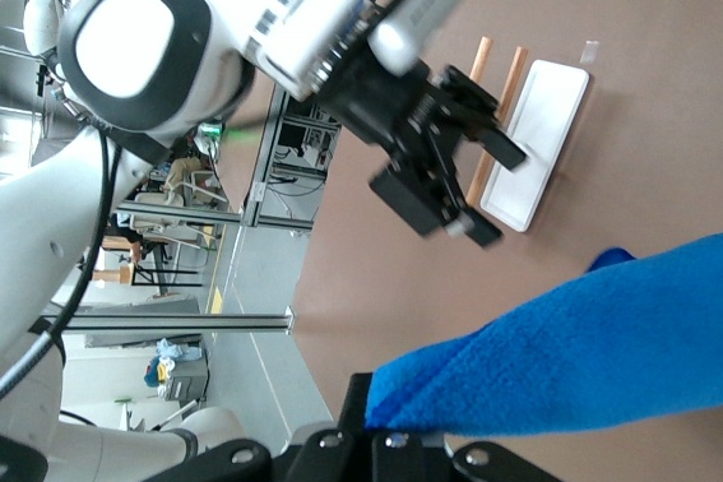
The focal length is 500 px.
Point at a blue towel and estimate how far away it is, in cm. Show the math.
Pixel: (704, 324)
Edge pixels: (578, 279), (605, 426)
Span in the image = sqrt((605 - 578)**2 + (426 - 279)**2) = 149 px
Actual span ~ 4.7 cm
Depth = focal length * actual span / span in the image = 500 * 4.7 / 149 = 15.8 cm
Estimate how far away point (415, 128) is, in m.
0.382
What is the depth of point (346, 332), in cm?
114.3
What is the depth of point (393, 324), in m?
0.990
